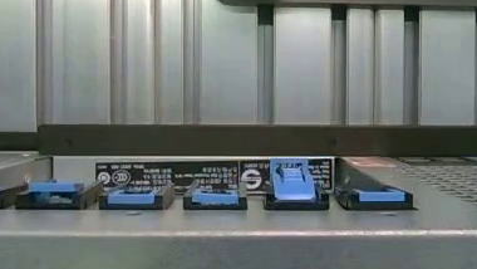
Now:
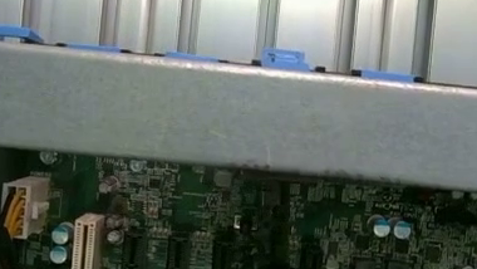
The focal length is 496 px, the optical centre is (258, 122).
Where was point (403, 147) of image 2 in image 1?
out of view
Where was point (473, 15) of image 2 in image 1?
[456, 54]
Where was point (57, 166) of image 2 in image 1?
hidden
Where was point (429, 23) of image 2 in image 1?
[416, 65]
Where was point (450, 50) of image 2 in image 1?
[437, 89]
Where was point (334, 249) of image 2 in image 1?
out of view
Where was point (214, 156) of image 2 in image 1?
out of view
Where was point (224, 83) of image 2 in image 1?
[249, 247]
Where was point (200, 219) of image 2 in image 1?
out of view
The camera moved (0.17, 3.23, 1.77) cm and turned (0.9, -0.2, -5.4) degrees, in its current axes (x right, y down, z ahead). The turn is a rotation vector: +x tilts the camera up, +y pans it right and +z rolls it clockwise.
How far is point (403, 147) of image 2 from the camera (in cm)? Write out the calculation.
In image 1: out of view, so can't triangulate
Depth by eye: about 8.1 cm
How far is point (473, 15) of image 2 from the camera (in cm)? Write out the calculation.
In image 1: (456, 54)
Lens distortion: small
Corrected for the turn = (456, 54) rotated by (-0.9, 0.2, 5.4) degrees = (463, 81)
Disparity in y = 81 - 15 = 66 px
Pixels from centre = 81 - 122 = -41 px
Depth = (focal length * move down - pixels from centre * move ahead) / disparity = (496 * 3.23 - (-41) * 1.77) / 66 = (1602.08 - (-72.57)) / 66 = 1674.65 / 66 = 25.4 cm
